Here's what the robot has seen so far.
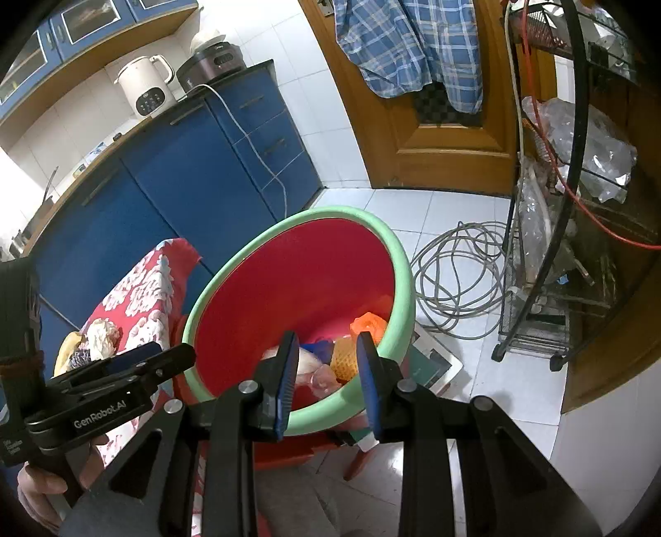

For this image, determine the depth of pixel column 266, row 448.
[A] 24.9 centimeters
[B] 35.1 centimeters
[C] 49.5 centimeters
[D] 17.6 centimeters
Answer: [A] 24.9 centimeters
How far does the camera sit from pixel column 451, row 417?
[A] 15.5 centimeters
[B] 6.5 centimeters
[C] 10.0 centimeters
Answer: [B] 6.5 centimeters
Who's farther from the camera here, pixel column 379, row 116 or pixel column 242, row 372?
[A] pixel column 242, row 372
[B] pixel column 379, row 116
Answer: [B] pixel column 379, row 116
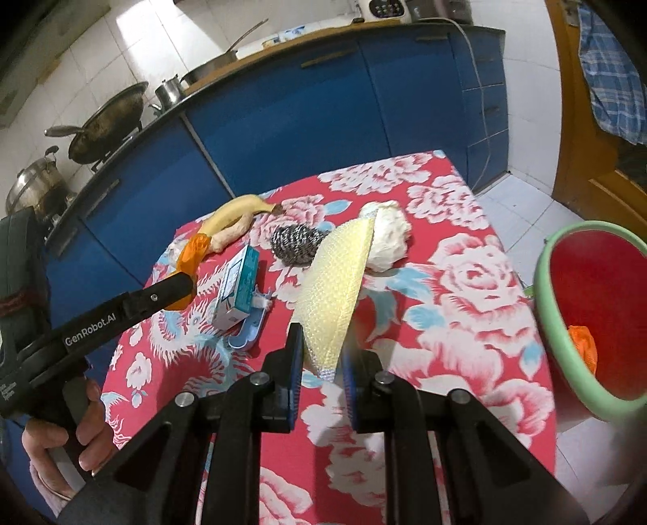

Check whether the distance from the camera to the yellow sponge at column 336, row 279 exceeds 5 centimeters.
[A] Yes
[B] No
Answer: [A] Yes
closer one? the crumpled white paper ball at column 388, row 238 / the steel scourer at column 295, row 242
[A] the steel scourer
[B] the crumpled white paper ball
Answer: [B] the crumpled white paper ball
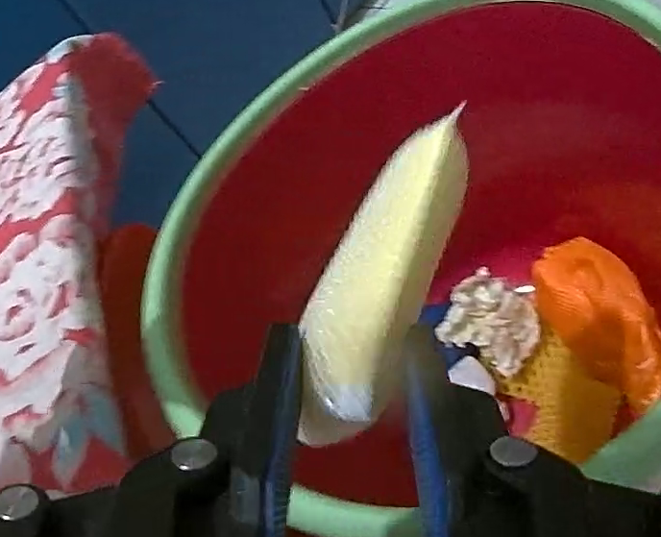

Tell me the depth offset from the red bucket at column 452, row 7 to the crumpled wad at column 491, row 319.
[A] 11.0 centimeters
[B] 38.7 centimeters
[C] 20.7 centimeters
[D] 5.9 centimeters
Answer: [A] 11.0 centimeters
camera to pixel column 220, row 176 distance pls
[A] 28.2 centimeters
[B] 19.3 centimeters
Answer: [A] 28.2 centimeters
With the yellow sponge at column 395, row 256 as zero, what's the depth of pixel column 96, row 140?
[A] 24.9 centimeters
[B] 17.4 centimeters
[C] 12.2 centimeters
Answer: [A] 24.9 centimeters
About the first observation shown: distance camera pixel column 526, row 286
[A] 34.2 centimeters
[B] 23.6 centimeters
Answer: [A] 34.2 centimeters
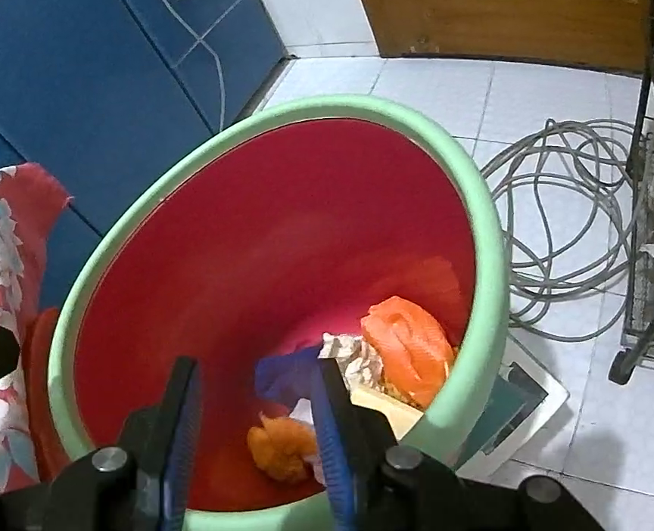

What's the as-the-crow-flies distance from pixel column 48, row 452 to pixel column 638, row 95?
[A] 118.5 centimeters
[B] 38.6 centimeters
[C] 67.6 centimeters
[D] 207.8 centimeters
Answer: [A] 118.5 centimeters
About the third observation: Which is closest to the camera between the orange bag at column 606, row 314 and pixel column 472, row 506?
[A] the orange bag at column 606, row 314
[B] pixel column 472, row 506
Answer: [B] pixel column 472, row 506
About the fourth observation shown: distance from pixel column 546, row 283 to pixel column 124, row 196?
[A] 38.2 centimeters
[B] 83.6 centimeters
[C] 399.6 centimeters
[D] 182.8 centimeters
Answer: [B] 83.6 centimeters
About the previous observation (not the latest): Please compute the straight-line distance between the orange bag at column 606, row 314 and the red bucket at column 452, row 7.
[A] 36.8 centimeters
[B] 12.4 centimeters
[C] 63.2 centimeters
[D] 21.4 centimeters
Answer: [D] 21.4 centimeters
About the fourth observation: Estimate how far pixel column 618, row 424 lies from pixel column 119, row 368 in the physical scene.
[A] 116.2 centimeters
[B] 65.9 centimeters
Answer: [B] 65.9 centimeters
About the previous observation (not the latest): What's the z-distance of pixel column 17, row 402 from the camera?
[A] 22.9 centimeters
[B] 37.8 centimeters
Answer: [A] 22.9 centimeters
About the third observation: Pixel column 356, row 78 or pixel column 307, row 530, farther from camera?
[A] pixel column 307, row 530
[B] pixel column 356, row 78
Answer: [B] pixel column 356, row 78
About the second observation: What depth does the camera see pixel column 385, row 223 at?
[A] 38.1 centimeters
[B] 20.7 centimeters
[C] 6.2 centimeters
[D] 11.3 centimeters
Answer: [B] 20.7 centimeters
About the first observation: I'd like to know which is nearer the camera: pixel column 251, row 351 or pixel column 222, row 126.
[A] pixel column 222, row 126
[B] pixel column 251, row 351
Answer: [B] pixel column 251, row 351
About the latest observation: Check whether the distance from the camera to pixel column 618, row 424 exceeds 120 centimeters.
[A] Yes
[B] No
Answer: [B] No
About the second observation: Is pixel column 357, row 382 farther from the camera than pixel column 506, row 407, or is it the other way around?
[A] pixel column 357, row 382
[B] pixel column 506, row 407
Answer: [B] pixel column 506, row 407
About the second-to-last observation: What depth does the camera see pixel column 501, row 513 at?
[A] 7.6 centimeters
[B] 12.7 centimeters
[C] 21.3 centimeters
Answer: [A] 7.6 centimeters
